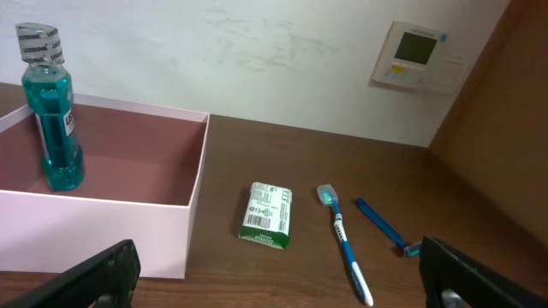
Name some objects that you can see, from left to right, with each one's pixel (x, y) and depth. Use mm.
teal mouthwash bottle: [47, 85], 268 mm
white box: [144, 163], 404 mm
blue white toothbrush: [327, 195], 413 mm
white wall control panel: [410, 55], 589 mm
blue razor: [413, 250], 356 mm

